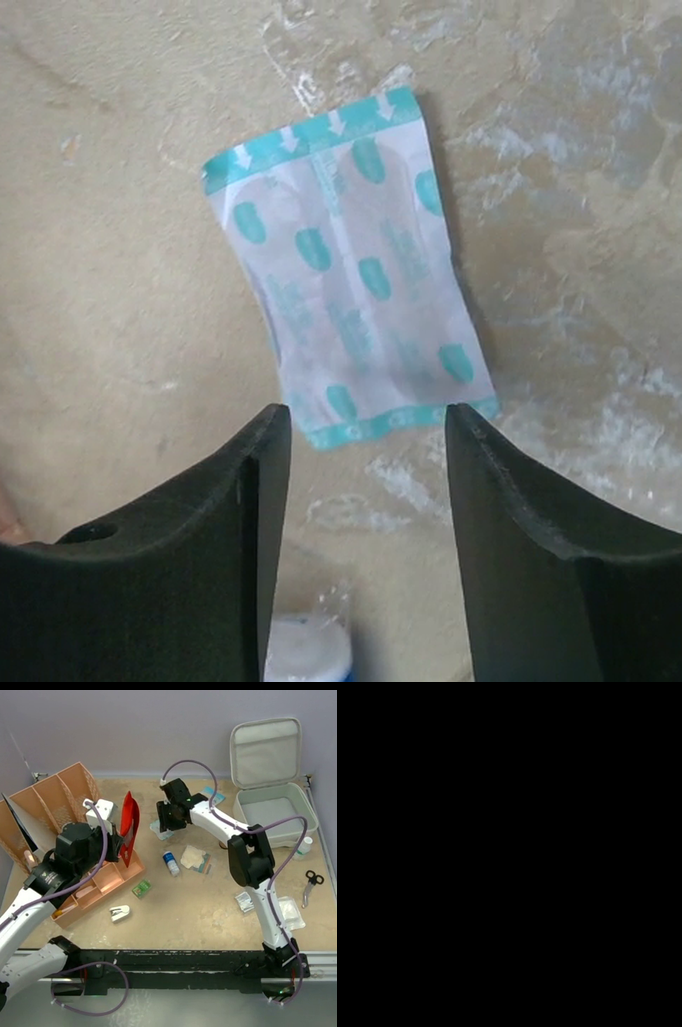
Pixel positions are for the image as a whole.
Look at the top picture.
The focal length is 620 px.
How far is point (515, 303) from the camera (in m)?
0.161
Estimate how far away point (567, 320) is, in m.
0.159
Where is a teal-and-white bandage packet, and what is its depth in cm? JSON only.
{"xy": [357, 271], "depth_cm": 16.3}
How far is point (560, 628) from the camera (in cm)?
6.1
